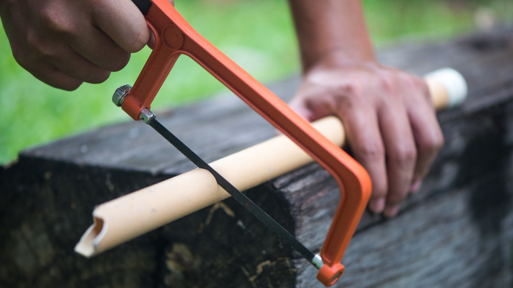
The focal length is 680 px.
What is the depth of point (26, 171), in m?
0.767
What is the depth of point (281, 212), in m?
0.602
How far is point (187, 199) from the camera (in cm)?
52.2
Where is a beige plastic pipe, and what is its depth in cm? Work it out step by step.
Pixel: (233, 168)
Endpoints: (75, 247), (462, 79)
Apparent span = sqrt((462 - 75)^2 + (247 - 79)^2) = 422 px
True span ≈ 33.0 cm
Distance = focal length * true span / apparent span = 680 * 33.0 / 422 = 53.2 cm
